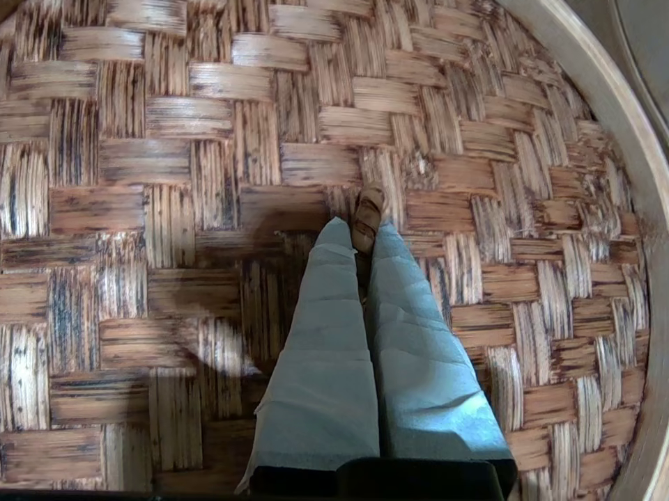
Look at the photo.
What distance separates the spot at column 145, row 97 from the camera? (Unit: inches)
5.0
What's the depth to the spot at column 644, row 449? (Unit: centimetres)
15.3
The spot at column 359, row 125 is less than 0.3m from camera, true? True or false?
true
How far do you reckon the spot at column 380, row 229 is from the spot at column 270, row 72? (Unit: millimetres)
61
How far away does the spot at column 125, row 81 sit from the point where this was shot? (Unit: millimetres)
126
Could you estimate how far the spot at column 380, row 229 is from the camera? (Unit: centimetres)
12.7
